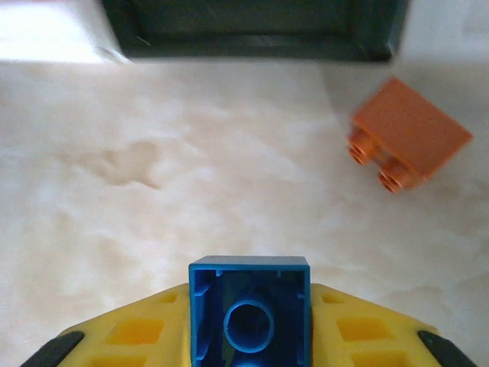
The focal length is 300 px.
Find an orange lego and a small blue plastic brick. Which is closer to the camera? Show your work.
Orange lego: at (401, 133), depth ≈ 9.6 cm
Small blue plastic brick: at (250, 301), depth ≈ 7.4 cm
Depths: 7.4 < 9.6
Closer to the camera: small blue plastic brick
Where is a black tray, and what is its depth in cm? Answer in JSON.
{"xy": [331, 30], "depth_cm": 10.5}
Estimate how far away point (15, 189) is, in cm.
19.8
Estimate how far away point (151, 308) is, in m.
0.074
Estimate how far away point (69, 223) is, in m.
0.178
